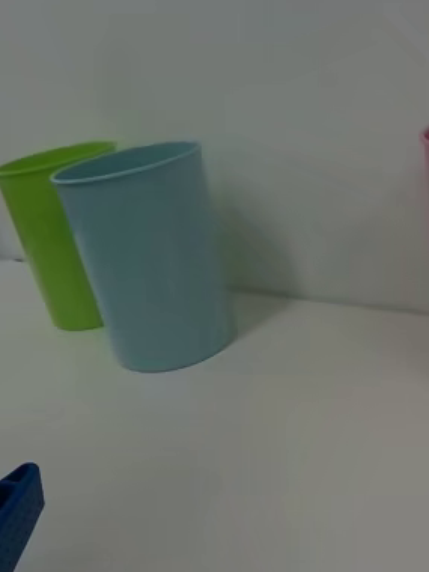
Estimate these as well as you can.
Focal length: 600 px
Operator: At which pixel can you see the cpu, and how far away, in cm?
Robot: The camera can't see the cpu from here.
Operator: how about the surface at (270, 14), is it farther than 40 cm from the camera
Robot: Yes
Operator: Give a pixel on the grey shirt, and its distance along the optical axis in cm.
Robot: This photo doesn't show any grey shirt.
